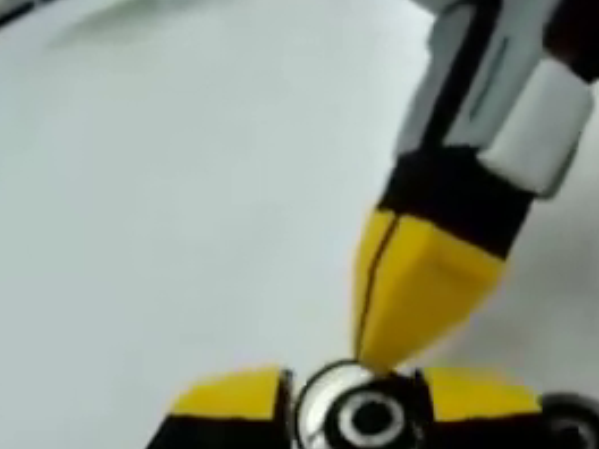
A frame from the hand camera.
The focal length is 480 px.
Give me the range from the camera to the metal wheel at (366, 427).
140 millimeters from the camera.
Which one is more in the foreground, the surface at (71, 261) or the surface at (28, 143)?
The nearer one is the surface at (71, 261).
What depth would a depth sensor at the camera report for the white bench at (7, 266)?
It's 260 millimeters away.
